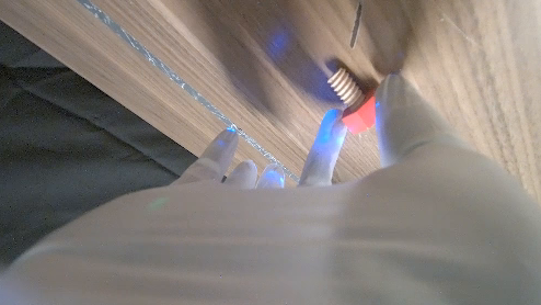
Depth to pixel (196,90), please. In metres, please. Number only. 0.256
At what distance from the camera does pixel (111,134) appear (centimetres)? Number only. 43.9
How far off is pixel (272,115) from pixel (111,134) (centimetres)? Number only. 35.0
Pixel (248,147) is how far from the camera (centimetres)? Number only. 32.6
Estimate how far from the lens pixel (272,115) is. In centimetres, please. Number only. 22.6
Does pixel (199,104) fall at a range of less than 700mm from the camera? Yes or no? yes
